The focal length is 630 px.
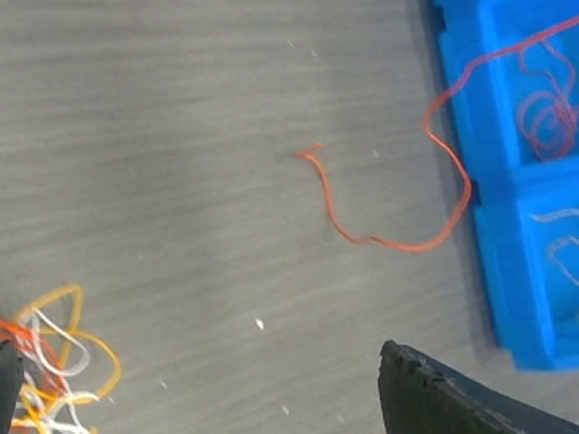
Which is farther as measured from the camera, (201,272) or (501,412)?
(201,272)

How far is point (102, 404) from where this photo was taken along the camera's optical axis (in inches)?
13.31

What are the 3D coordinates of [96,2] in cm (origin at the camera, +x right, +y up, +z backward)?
(-11.6, 12.8, -37.6)

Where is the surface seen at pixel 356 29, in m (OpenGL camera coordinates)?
(0.050, 0.145, -0.513)

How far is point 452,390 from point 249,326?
0.31 m

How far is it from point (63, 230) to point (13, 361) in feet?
0.69

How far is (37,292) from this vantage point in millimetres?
326

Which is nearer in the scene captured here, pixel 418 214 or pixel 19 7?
pixel 19 7

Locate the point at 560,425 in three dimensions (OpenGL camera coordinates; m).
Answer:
(0.041, -0.032, -0.097)

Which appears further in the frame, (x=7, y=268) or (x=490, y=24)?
(x=490, y=24)

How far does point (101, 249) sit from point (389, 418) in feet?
0.82

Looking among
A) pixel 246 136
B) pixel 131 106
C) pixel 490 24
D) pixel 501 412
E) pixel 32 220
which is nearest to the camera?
pixel 501 412

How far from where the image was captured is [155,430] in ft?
1.17

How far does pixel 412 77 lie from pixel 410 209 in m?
0.11

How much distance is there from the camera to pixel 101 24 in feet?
1.23

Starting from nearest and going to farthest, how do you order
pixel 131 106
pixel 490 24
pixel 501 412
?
pixel 501 412
pixel 131 106
pixel 490 24

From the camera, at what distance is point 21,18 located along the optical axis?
346 mm

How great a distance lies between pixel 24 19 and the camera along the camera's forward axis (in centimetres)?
34.6

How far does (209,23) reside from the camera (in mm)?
426

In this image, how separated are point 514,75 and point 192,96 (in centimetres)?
35.4

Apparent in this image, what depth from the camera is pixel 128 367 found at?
0.35m

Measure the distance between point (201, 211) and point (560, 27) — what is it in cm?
44.4

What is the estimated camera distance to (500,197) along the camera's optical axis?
53.0cm
